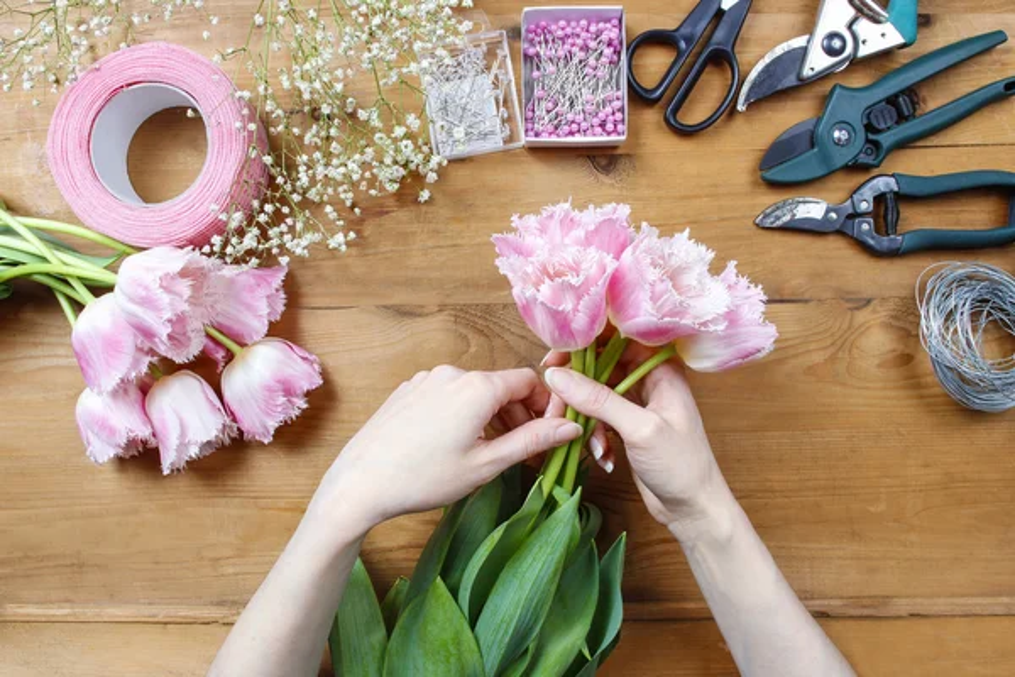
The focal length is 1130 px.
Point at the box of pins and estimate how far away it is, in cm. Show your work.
Pixel: (471, 97)
Edge pixels: (469, 36), (474, 154)
Apparent size = √((474 - 469)² + (154 - 36)²) = 118 px
True size ≈ 8.2 cm
Depth = focal length × true size / apparent size = 1130 × 8.2 / 118 = 78.5 cm
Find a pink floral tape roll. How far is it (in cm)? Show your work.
Pixel: (114, 129)
Edge pixels: (56, 112), (263, 185)
Apparent size = √((263 - 56)² + (185 - 112)²) = 219 px
True size ≈ 14.5 cm
Depth = focal length × true size / apparent size = 1130 × 14.5 / 219 = 74.8 cm
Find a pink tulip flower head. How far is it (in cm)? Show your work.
Pixel: (564, 269)
Edge pixels: (548, 346), (576, 212)
Apparent size = √((576 - 548)² + (346 - 212)²) = 137 px
True size ≈ 7.2 cm
Depth = focal length × true size / apparent size = 1130 × 7.2 / 137 = 59.4 cm
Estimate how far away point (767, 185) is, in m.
0.792
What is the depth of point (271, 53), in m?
0.798
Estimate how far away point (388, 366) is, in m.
0.798
